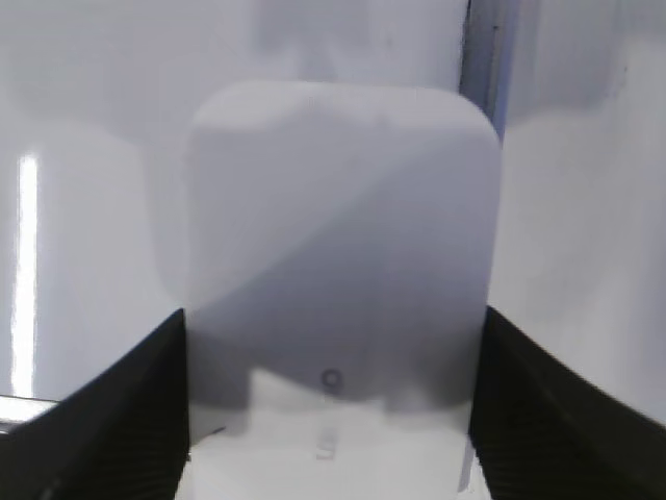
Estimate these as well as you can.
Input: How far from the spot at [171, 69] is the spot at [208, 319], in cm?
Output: Roughly 13.6 cm.
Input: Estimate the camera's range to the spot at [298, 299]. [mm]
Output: Roughly 103 mm.
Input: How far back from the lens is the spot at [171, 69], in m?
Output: Roughly 0.204 m.
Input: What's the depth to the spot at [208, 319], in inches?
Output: Roughly 4.1 in.
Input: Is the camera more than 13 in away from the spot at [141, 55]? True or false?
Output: False.
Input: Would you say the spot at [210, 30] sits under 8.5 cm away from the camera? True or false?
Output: False.
